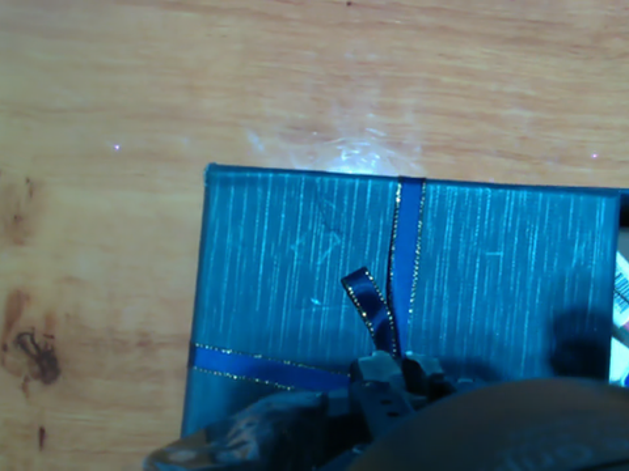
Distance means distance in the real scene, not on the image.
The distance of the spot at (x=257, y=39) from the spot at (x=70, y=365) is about 222 millimeters.
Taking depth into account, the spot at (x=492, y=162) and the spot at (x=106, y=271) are 235 millimeters apart.
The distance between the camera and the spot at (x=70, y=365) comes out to 340 millimeters.
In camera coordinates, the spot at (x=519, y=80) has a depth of 359 millimeters.
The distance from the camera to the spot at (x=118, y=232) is 347 millimeters.
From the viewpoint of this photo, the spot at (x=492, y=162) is 354 millimeters away.
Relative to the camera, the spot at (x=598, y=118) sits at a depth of 358 millimeters.
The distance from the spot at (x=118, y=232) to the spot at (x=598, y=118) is 291 millimeters.
